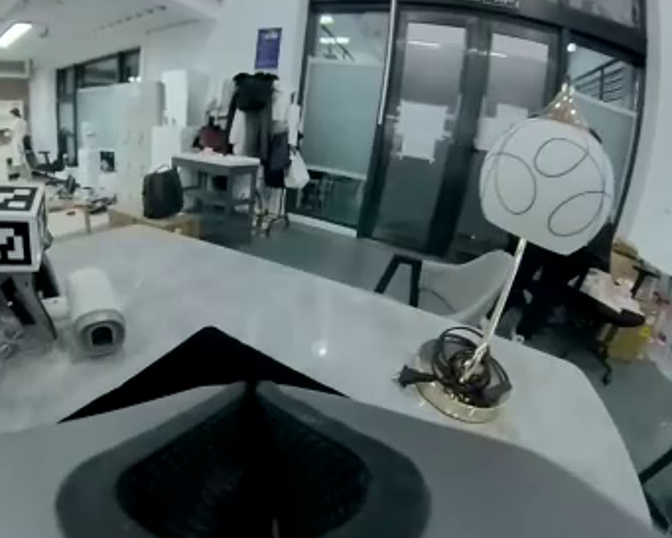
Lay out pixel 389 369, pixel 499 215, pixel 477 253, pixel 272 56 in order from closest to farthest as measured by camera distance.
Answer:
1. pixel 499 215
2. pixel 389 369
3. pixel 272 56
4. pixel 477 253

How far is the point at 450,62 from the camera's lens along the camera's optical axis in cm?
253.2

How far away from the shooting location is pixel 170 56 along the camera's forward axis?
2.767 metres

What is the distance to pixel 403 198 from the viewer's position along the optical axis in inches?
124.32

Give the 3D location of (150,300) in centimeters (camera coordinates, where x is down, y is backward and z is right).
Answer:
(6.1, -44.5, -31.3)

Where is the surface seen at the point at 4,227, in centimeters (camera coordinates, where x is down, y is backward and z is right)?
(-3.4, -17.2, -31.3)

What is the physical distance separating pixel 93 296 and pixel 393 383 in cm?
42.2

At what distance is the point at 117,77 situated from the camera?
322.9cm

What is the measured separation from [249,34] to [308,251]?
2413 millimetres

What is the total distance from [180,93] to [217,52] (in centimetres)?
66.2

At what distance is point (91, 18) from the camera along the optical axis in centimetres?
224.5

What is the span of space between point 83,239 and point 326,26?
332.0 centimetres

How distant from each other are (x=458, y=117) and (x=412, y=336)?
2897 mm

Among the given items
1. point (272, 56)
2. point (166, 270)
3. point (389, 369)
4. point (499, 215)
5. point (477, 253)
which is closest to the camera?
point (499, 215)

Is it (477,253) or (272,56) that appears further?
(477,253)

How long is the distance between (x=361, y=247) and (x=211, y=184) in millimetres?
1682

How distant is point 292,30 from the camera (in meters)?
2.430

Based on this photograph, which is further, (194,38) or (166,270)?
(194,38)

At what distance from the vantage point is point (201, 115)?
2.886m

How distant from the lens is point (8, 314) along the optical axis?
0.227 metres

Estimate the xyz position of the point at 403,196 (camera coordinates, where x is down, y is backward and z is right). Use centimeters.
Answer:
(-75.4, -315.3, 72.3)

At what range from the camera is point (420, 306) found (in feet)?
4.267
